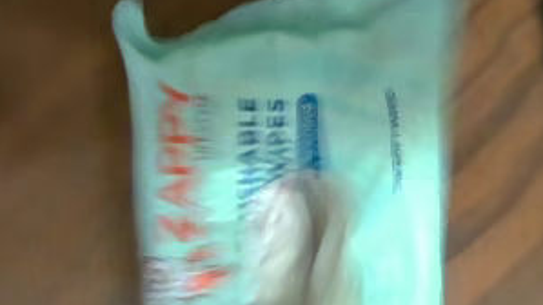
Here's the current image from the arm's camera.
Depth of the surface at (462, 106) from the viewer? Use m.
0.170

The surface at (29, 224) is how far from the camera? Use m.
0.156

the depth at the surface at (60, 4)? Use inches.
6.0

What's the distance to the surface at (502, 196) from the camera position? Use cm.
17.4

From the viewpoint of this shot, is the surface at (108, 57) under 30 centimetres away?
Yes

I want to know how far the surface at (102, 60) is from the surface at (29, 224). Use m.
0.044

